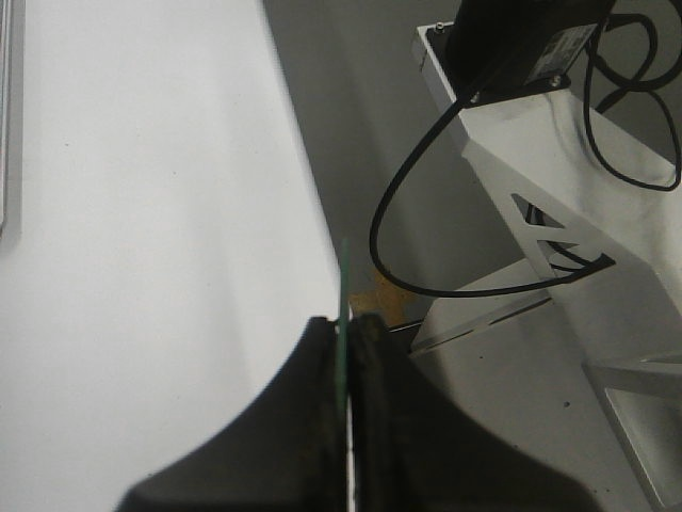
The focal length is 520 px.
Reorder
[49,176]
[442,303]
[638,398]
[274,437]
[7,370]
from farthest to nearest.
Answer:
1. [442,303]
2. [638,398]
3. [49,176]
4. [7,370]
5. [274,437]

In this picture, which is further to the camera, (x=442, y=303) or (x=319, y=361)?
(x=442, y=303)

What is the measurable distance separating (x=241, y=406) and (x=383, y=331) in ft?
0.619

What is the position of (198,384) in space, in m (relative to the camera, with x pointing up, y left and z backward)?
(-0.080, 0.075, -0.277)

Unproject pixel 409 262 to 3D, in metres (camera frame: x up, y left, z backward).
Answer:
(-0.067, -0.148, -1.140)

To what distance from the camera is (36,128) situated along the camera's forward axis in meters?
0.337

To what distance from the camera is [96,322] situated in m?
0.285

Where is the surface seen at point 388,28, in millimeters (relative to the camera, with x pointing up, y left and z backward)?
(588, -134, -1514)

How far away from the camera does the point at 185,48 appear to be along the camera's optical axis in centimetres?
38.5

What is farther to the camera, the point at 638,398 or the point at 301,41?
the point at 301,41

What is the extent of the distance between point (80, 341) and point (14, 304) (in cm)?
4.3

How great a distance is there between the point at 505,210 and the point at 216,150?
0.235m

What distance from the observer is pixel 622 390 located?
18.24 inches

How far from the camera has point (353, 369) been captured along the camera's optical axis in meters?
0.102

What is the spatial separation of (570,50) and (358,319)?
32.5cm

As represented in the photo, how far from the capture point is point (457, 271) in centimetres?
114.0

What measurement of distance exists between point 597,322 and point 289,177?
13.21 inches

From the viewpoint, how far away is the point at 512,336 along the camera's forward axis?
2.067ft

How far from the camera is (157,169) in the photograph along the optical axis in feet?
1.098

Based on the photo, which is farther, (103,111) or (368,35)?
(368,35)

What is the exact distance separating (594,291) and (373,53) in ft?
3.730

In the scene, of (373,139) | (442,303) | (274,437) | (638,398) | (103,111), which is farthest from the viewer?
(373,139)

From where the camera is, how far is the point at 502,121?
15.11 inches
